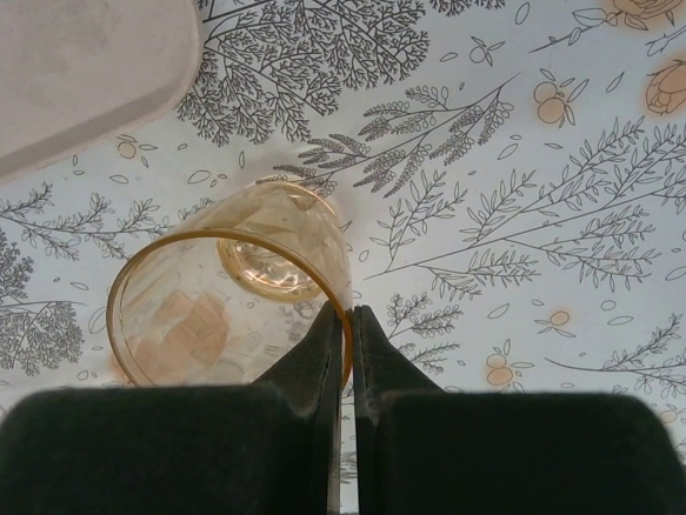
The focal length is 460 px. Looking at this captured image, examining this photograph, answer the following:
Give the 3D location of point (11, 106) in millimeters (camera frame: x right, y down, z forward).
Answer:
(-136, -62, 191)

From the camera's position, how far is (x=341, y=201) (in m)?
0.201

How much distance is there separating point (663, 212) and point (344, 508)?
0.787 feet

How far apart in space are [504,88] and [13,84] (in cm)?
19.4

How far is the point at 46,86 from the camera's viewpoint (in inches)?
7.32

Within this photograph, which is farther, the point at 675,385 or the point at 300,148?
the point at 675,385

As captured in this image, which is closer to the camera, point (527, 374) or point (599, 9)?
point (599, 9)

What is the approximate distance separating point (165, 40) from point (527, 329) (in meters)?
0.201

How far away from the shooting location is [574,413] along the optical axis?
3.4 centimetres

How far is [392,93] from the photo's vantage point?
18.0 centimetres

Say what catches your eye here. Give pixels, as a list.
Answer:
- short orange glass (200,315)

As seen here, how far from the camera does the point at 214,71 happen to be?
181 millimetres

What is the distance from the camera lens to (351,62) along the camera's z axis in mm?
177

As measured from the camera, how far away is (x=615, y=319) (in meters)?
0.215

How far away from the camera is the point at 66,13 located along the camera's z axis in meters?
0.174

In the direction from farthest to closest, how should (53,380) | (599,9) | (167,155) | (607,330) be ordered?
(53,380), (607,330), (167,155), (599,9)

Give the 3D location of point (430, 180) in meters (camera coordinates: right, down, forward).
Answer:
(0.037, -0.032, 0.194)

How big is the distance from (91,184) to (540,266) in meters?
0.204
